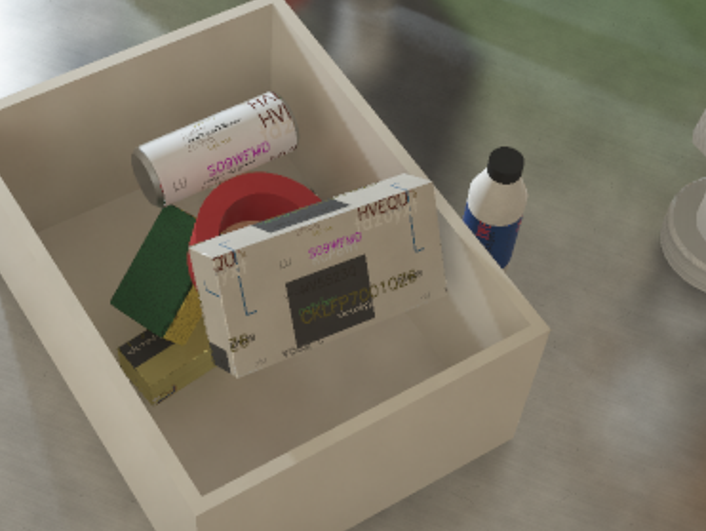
The range from the camera to the bottle at (497, 204) is 115.6 centimetres.
From the lens, the point at (347, 128) is about 115.9 centimetres away.
The estimated depth of the sponge at (162, 280) from the camera is 111.7 centimetres.
The distance between the lens and the point at (609, 78) is 139.9 centimetres.
The point at (166, 389) lies at roughly 113.3 centimetres from the camera.
From the viewpoint of this photo, the point at (372, 499) is 106.9 centimetres away.
The estimated depth of the point at (442, 356) from the camera is 118.2 centimetres.
